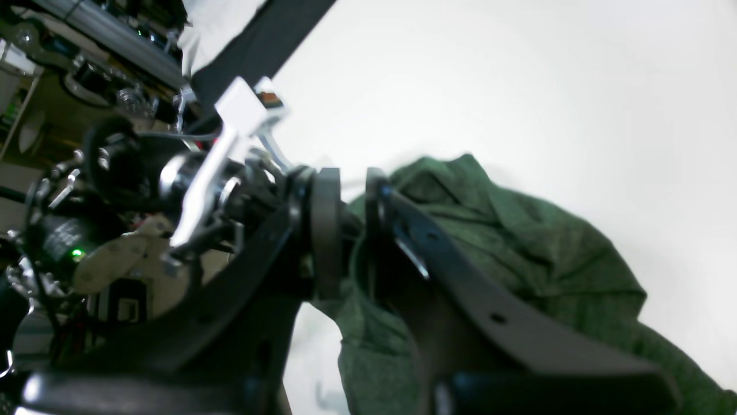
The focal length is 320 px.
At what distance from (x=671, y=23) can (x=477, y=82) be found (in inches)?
4.38

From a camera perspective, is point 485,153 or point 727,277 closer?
point 727,277

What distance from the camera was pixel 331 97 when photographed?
1.105ft

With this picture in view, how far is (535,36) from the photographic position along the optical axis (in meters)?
0.226

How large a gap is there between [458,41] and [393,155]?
0.110 m

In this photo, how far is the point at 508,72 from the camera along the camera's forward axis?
0.755ft

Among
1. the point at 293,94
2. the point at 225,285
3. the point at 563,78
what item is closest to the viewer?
the point at 225,285

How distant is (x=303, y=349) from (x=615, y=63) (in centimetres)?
29.4

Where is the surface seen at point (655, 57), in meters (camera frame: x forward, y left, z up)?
(0.177, -0.164, 0.086)

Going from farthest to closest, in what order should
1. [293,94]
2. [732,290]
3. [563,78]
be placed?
1. [293,94]
2. [563,78]
3. [732,290]

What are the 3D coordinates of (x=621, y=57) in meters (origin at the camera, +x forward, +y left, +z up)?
(0.188, -0.153, 0.090)

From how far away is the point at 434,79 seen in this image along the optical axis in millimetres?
268

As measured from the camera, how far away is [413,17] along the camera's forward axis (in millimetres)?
300

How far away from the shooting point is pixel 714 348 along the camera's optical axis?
12.7cm

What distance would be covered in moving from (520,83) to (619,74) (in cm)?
5.6

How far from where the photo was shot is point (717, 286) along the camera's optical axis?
133 mm

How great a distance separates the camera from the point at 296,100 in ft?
1.232

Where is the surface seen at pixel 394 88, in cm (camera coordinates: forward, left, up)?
(29.0, -2.5, 11.0)

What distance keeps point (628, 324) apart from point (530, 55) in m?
0.182

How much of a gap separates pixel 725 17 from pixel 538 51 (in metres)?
0.092

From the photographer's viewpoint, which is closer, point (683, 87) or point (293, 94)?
point (683, 87)

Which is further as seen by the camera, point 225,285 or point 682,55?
point 682,55

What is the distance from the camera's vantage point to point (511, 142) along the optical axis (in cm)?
21.1
